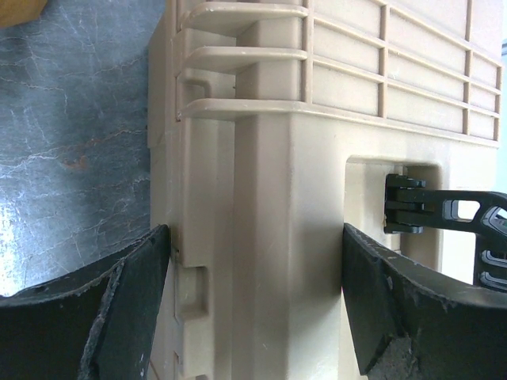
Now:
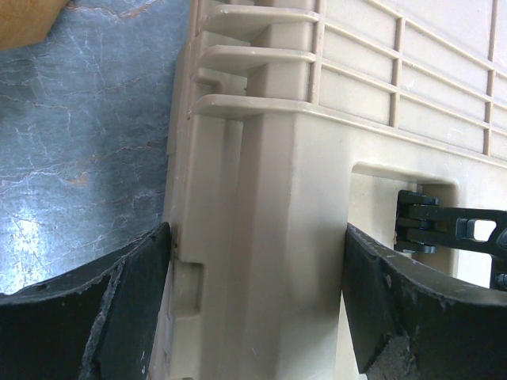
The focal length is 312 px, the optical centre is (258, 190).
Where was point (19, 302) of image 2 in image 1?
on the gripper
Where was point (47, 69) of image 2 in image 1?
[40, 49]
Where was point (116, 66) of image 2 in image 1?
[112, 47]
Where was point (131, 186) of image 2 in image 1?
[131, 170]
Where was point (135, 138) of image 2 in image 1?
[134, 121]
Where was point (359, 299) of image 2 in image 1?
on the gripper
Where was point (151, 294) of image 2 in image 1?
on the gripper
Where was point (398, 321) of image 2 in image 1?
on the gripper
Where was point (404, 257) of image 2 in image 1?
on the gripper
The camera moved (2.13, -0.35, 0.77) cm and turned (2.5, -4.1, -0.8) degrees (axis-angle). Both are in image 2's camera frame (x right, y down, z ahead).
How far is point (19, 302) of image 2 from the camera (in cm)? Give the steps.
Match in image 1: it moves with the camera, so can't triangulate
Estimated depth ≈ 6.0 cm
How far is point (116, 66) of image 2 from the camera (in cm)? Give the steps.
Match in image 1: (112, 47)
Lens distortion: small
Corrected for the turn = (112, 47) rotated by (-2.5, 4.1, 0.8) degrees = (143, 65)
Parallax in x = 143 − 116 = 27 px
Pixels from centre = 143 − 258 = -115 px
Depth = (focal length × move right − pixels from centre × move ahead) / parallax = (312 × 2.13 − (-115) × 0.77) / 27 = (664.56 − (-88.55)) / 27 = 753.11 / 27 = 27.9 cm
